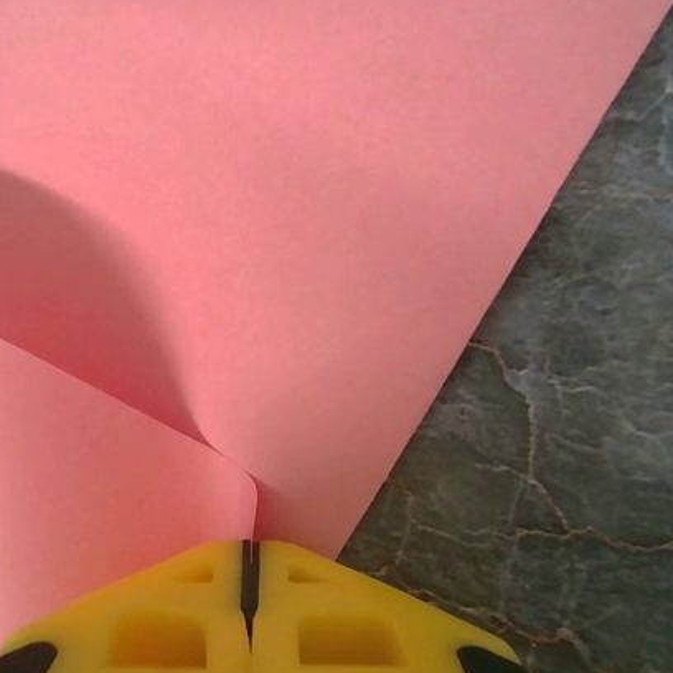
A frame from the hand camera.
Quick one: lateral offset from the jaws to the paper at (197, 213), in cm? Round it. Don't use digits.
one centimetre left
Up or down, in the image from the gripper's camera, to point the fingers at the paper?
up
Forward distance along the approach axis, fingertips to the paper, in cm? Round it. Don't use digits.
two centimetres
